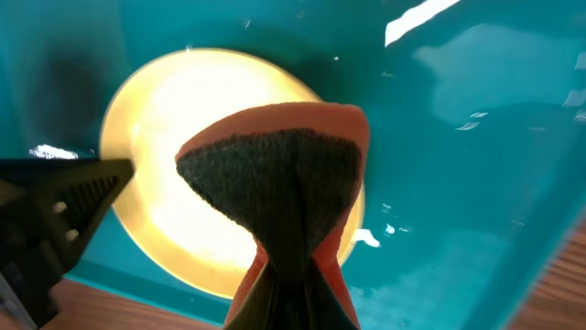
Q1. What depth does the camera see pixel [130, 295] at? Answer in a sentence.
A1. In this image, the depth of pixel [130, 295] is roughly 27.6 cm.

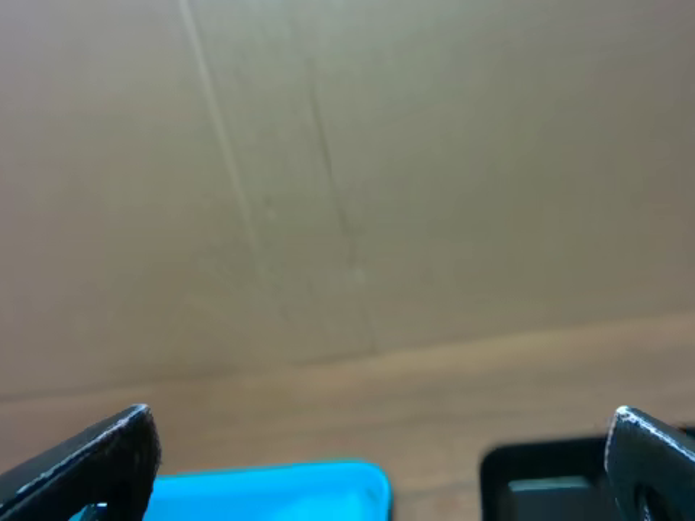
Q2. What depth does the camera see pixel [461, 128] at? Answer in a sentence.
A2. In this image, the depth of pixel [461, 128] is roughly 55.7 cm.

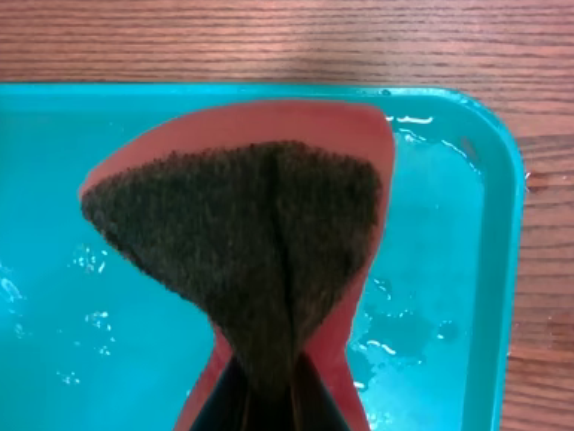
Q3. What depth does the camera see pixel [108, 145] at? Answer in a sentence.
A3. In this image, the depth of pixel [108, 145] is roughly 26.2 cm.

